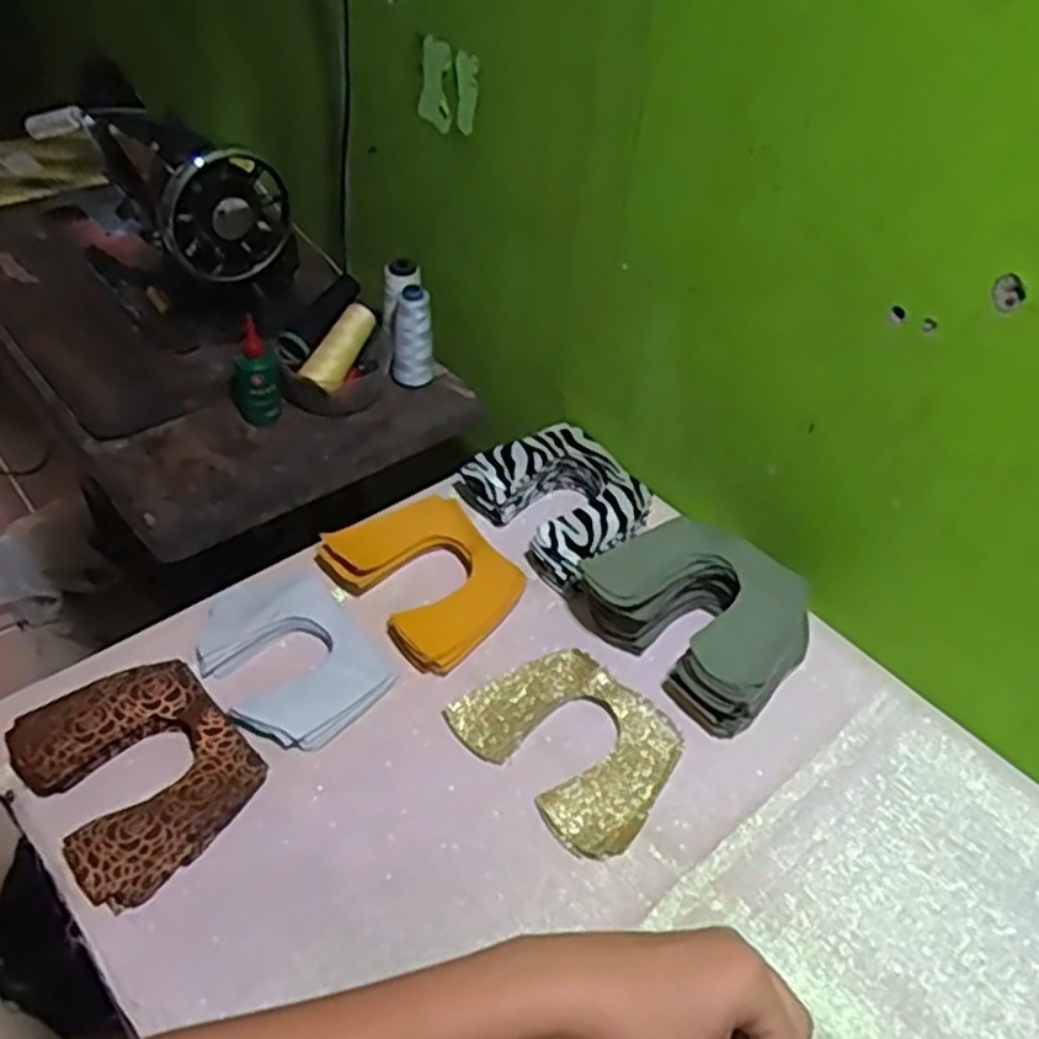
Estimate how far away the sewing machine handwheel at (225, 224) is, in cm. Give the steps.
Endpoints: (224, 148), (224, 284)
True size ≈ 14.0 cm
Size in pixels = 284 − 148 = 136 px
Focal length ≈ 890 px
Distance = focal length × true size / size in pixels = 890 × 14.0 / 136 = 91.6 cm
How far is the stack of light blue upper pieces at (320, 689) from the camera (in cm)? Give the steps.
Endpoints: (230, 589), (344, 730)
True size ≈ 14.3 cm
Size in pixels = √((344 − 230)² + (730 − 589)²) = 181 px
Distance = focal length × true size / size in pixels = 890 × 14.3 / 181 = 70.3 cm
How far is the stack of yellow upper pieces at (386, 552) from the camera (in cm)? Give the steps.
Endpoints: (334, 532), (460, 663)
True size ≈ 15.9 cm
Size in pixels = √((460 − 334)² + (663 − 532)²) = 182 px
Distance = focal length × true size / size in pixels = 890 × 15.9 / 182 = 77.8 cm
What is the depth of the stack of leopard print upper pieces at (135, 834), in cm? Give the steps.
Endpoints: (41, 705), (150, 898)
True size ≈ 15.8 cm
Size in pixels = √((150 − 41)² + (898 − 705)²) = 222 px
Distance = focal length × true size / size in pixels = 890 × 15.8 / 222 = 63.3 cm
